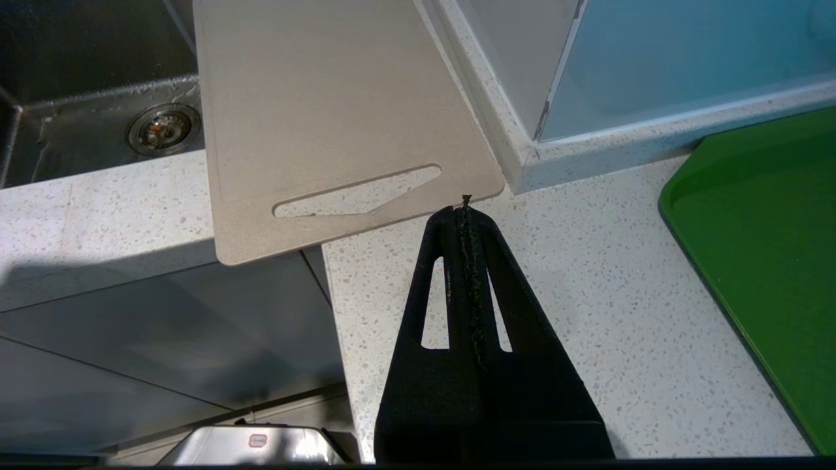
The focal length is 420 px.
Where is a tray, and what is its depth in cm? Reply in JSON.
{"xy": [763, 249], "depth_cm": 34.3}
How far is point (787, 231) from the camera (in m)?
0.35
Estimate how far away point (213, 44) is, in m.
0.45
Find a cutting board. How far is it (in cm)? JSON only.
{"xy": [326, 117], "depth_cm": 40.4}
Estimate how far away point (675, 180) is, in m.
0.35
